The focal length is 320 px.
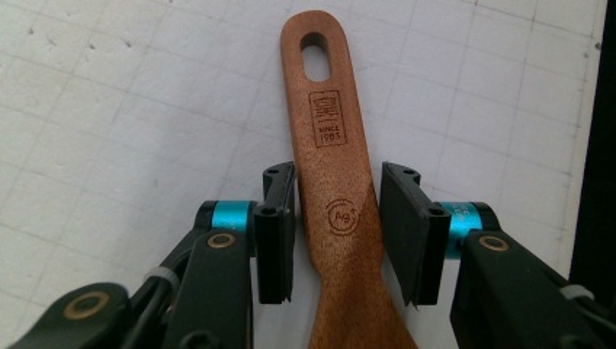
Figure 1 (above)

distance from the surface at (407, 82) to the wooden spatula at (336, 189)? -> about 5.5 cm
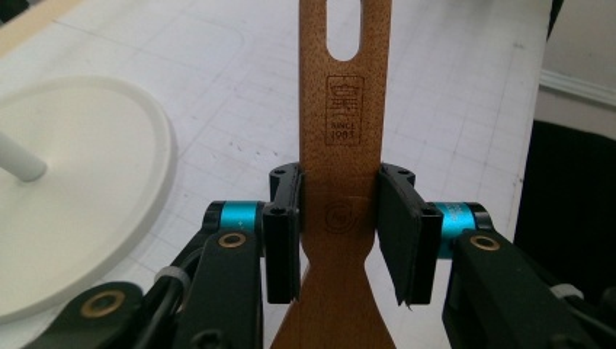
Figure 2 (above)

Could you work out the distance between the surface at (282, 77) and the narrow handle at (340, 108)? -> about 22.1 cm
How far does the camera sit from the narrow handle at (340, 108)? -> about 9.1 cm
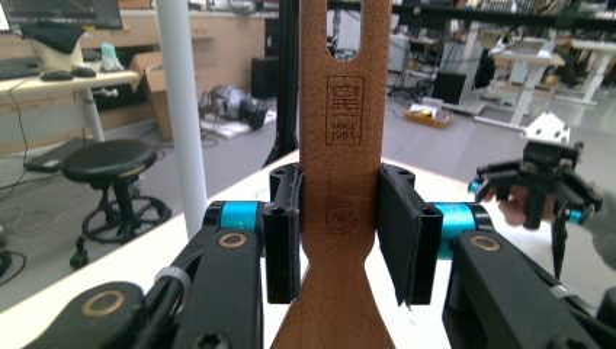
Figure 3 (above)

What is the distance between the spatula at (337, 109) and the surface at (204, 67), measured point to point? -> about 332.3 cm
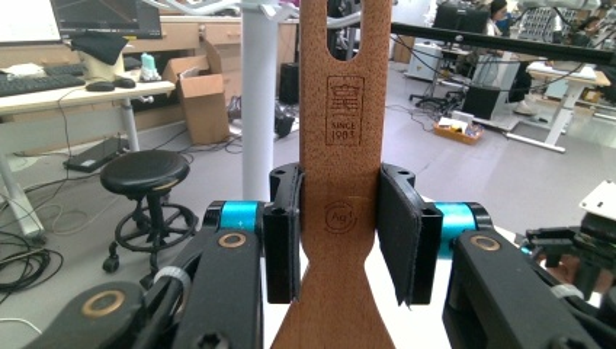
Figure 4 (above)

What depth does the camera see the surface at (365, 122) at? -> about 9.0 cm
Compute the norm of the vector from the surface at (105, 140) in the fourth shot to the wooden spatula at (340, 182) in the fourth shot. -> about 272.4 cm
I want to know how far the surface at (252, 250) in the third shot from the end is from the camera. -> about 6.4 cm
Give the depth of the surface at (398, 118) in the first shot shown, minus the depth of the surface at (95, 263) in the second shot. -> -8.3 cm
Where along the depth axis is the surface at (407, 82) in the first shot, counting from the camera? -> about 12.1 cm
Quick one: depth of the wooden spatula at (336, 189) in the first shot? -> about 9.7 cm
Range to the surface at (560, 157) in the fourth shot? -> about 298.2 cm
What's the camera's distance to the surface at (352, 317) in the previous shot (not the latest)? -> about 9.4 cm
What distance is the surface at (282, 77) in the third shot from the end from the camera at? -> about 29.7 cm
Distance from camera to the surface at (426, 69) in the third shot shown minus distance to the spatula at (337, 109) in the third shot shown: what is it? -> about 445.7 cm
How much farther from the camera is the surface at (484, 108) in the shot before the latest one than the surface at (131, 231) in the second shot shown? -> 371.3 cm
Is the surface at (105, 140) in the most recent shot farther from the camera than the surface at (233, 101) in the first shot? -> yes
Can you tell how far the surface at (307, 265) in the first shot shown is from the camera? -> about 10.7 cm
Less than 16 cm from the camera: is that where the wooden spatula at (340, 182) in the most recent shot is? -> yes
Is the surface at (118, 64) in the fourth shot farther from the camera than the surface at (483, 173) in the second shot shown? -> yes
